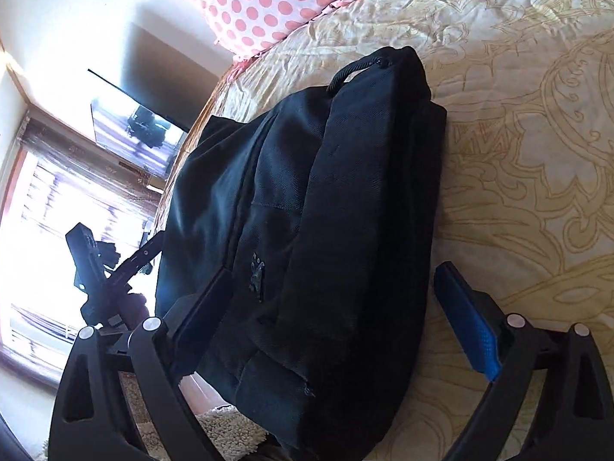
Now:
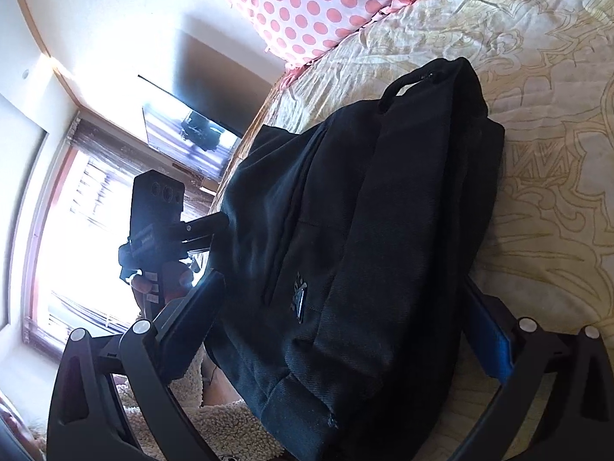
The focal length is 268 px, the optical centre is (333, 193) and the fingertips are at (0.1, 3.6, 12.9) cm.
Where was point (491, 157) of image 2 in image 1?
[435, 136]
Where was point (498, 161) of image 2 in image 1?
[441, 140]
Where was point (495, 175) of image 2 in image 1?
[439, 152]
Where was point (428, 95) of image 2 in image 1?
[375, 79]
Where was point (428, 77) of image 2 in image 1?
[376, 63]
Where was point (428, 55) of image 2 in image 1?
[375, 46]
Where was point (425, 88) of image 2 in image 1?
[372, 73]
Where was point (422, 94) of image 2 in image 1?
[369, 79]
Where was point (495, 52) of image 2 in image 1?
[441, 43]
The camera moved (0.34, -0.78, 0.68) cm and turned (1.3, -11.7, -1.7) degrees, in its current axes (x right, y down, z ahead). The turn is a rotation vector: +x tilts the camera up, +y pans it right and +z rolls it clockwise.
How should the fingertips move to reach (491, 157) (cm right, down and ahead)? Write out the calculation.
Match in image 1: (435, 136)
Lens distortion: significant, but it mostly cancels in the depth
Without the rotation = (435, 136) rotated by (-1.3, 11.7, 1.7) degrees = (505, 141)
Shift in y = 141 − 157 = -16 px
Pixels from centre = 141 − 193 = -52 px
Depth = (focal length × move down − pixels from centre × move ahead) ÷ shift = (268 × (-0.78) − (-52) × 0.68) ÷ (-16) = (-209.04 − (-35.36)) ÷ (-16) = -173.68 ÷ (-16) = 10.9 cm
Right of the camera ≈ 7.4 cm
Down from the camera ≈ -1.7 cm
Offset = (right, down, depth) − fingertips = (7.4, -1.7, 10.9) − (0.1, 3.6, 12.9) = (7.3, -5.3, -2.0) cm
If I closed now, would that point be between the fingertips? no
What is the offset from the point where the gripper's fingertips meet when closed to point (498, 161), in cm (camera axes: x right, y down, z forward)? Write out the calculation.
Match in image 1: (441, 140)
Lens distortion: significant, but it mostly cancels in the depth
Without the rotation = (441, 140) rotated by (-1.3, 11.7, 1.7) degrees = (512, 145)
Shift in y = 145 − 161 = -16 px
Pixels from centre = 145 − 193 = -48 px
Depth = (focal length × move down − pixels from centre × move ahead) ÷ shift = (268 × (-0.78) − (-48) × 0.68) ÷ (-16) = (-209.04 − (-32.64)) ÷ (-16) = -176.4 ÷ (-16) = 11.0 cm
Right of the camera ≈ 7.9 cm
Down from the camera ≈ -1.5 cm
Offset = (right, down, depth) − fingertips = (7.9, -1.5, 11.0) − (0.1, 3.6, 12.9) = (7.8, -5.1, -1.9) cm
If I closed now, would that point be between the fingertips? no
